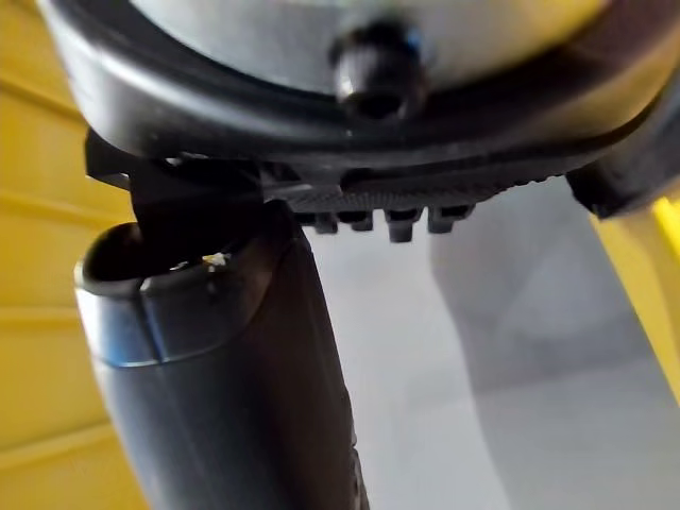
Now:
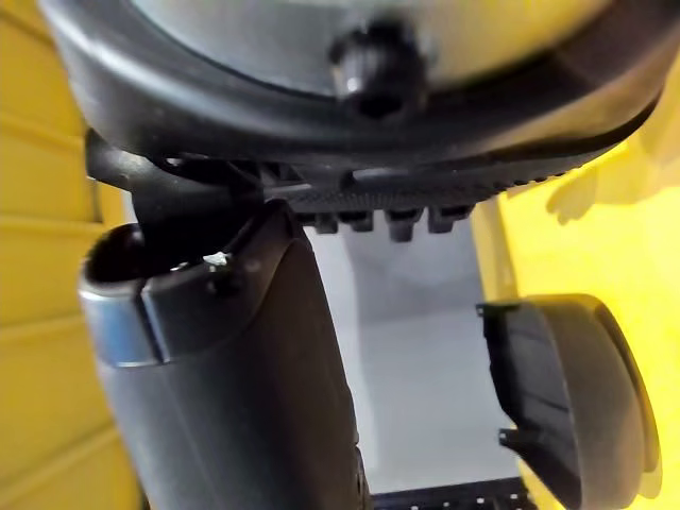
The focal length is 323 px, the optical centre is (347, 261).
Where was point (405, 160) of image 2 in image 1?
on the gripper
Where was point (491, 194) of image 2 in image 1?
on the gripper
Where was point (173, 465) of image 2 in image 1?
moved
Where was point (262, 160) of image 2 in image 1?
on the gripper
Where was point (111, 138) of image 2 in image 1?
on the gripper
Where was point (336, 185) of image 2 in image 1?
on the gripper
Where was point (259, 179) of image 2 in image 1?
on the gripper
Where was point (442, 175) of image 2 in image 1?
on the gripper
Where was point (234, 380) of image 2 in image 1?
on the gripper
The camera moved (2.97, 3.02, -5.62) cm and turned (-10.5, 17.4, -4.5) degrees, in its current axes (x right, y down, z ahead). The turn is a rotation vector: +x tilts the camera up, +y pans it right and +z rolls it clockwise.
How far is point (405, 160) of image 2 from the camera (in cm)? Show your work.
Match in image 1: it moves with the camera, so can't triangulate
Estimated depth ≈ 6.1 cm
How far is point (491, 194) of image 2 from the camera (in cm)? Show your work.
Match in image 1: it moves with the camera, so can't triangulate
Estimated depth ≈ 8.6 cm
